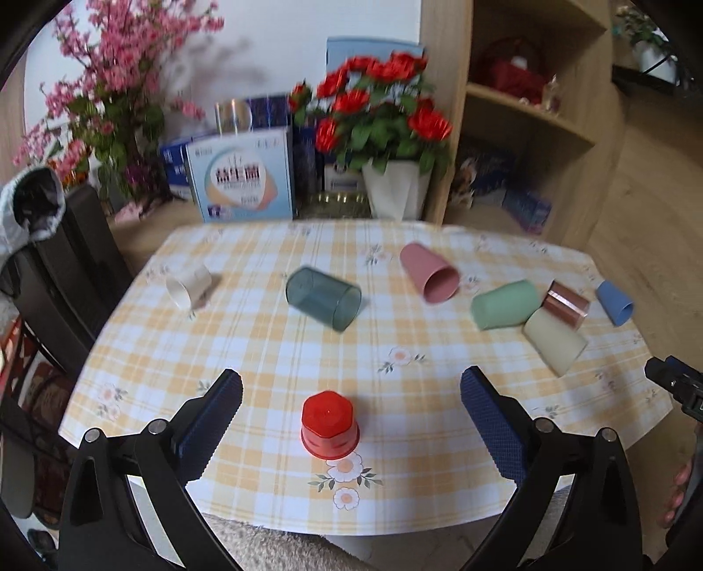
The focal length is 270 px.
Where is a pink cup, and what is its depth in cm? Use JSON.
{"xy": [429, 272], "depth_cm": 39.4}
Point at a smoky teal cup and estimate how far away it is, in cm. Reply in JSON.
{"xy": [323, 299], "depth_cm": 35.2}
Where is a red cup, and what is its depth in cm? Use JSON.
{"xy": [328, 425], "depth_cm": 22.1}
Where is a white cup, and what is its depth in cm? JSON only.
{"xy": [189, 286], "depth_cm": 37.9}
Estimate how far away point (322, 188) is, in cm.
80.6
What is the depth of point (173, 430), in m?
0.064
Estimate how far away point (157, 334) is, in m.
0.359
